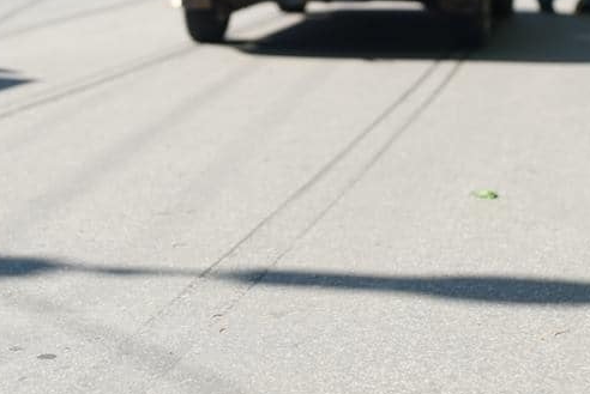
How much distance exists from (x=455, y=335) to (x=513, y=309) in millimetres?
319

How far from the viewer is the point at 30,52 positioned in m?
11.0

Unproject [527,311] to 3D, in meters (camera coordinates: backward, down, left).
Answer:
(-4.59, 0.31, -0.63)

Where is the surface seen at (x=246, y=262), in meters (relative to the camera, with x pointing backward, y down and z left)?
(-5.14, 0.20, 0.15)

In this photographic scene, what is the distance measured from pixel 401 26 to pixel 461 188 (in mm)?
6574

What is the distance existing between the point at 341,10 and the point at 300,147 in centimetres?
714

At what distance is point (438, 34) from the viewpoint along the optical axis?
12236 millimetres

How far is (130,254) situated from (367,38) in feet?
22.3

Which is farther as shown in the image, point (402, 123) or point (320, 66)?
point (320, 66)

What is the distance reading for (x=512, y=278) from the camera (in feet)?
16.2

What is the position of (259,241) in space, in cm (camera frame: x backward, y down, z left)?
(-543, 14, 11)

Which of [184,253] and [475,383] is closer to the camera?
[475,383]

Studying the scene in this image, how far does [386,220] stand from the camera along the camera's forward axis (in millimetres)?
5736

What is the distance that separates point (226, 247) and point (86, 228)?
540 millimetres

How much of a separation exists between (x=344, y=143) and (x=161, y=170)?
1.06 m

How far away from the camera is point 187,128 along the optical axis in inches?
303

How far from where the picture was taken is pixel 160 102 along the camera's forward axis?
8.50 m

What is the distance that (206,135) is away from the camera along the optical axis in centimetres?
750

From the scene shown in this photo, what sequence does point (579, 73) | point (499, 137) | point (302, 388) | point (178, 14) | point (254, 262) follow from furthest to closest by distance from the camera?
point (178, 14) → point (579, 73) → point (499, 137) → point (254, 262) → point (302, 388)

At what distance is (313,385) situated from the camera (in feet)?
12.9

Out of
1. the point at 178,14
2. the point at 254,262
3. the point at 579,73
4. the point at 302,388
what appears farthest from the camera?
the point at 178,14

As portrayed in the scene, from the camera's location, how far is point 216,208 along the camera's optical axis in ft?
19.4

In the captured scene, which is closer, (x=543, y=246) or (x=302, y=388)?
(x=302, y=388)
